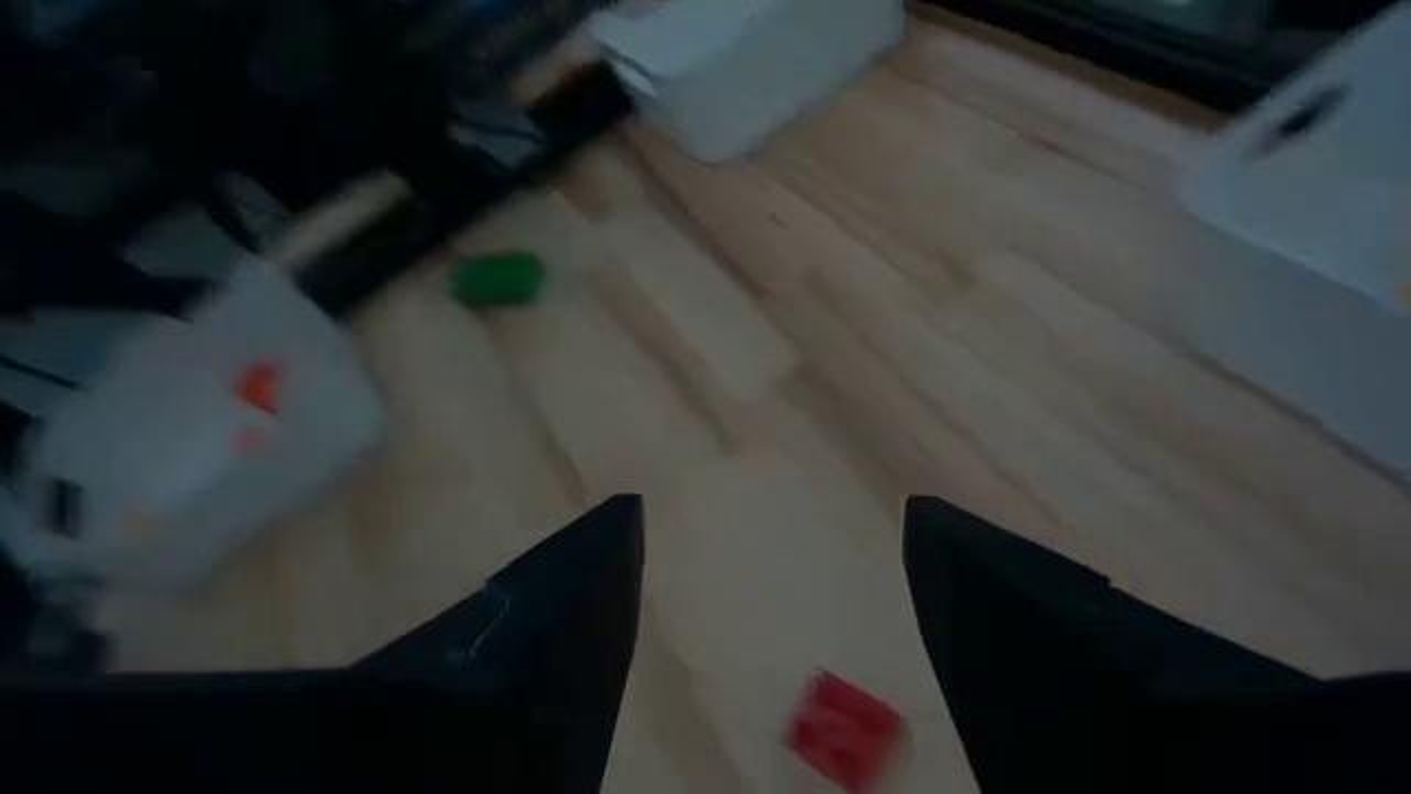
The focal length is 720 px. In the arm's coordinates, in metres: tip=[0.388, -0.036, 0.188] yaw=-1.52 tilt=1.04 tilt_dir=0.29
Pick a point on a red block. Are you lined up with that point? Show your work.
Red block: at (845, 726)
Going straight down, the gripper lands at: (950, 749)
Gap right in the image ≈ -0.033 m
Gap up in the image ≈ 0.007 m
Image right, in the arm's axes = (cos(yaw), sin(yaw)) = (cos(-1.52), sin(-1.52)) = (0.051, -0.999)
Image up, in the arm's axes = (-sin(yaw), cos(yaw)) = (0.999, 0.051)
Move = gap right · image right + gap up · image up = -0.033 · (0.051, -0.999) + 0.007 · (0.999, 0.051) = (0.005, 0.033) m
New position = tip + move = (0.388, -0.036) + (0.005, 0.033) = (0.393, -0.003) m
Distance to move = √(0.005² + 0.033²) = 0.033 m
Lined up (within 0.02 m)? 0.033 ≥ 0.02, so no
